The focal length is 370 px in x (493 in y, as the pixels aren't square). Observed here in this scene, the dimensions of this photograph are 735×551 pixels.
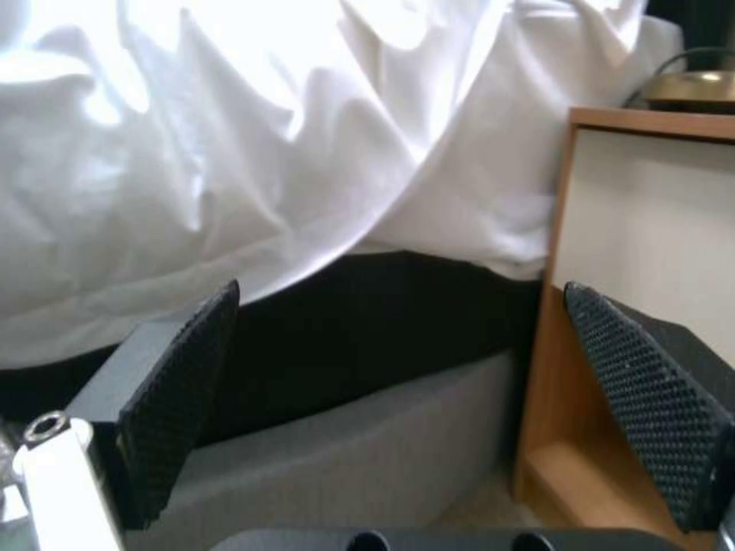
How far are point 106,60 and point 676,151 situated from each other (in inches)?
16.65

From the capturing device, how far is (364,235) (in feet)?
0.860

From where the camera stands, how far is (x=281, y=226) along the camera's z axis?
26.1cm

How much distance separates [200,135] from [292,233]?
0.243 ft

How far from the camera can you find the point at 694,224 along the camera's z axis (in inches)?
12.13

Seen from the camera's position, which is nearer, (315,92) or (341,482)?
(315,92)

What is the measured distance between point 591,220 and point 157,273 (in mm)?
401

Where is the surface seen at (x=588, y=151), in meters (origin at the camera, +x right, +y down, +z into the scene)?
(0.226, -0.096, 0.381)

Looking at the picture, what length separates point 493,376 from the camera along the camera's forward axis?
500mm

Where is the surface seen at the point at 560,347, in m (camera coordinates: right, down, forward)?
(0.248, 0.070, 0.479)

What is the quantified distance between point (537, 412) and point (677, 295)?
0.719ft

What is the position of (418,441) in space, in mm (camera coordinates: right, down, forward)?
(60, 149, 446)

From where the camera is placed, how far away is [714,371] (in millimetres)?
78

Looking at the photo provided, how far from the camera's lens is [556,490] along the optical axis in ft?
1.565

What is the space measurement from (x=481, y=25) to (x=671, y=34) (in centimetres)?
38.7

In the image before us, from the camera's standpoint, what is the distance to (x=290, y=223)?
0.262 meters

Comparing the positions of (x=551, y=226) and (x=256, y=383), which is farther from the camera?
(x=551, y=226)

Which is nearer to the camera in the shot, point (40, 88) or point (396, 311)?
point (40, 88)

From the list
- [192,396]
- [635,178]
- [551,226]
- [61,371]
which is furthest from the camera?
[551,226]

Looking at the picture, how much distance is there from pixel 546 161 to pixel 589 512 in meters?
0.325

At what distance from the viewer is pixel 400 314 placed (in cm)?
39.5

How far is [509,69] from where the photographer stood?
362mm

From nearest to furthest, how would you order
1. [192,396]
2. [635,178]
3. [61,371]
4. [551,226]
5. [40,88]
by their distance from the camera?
[192,396], [40,88], [61,371], [635,178], [551,226]
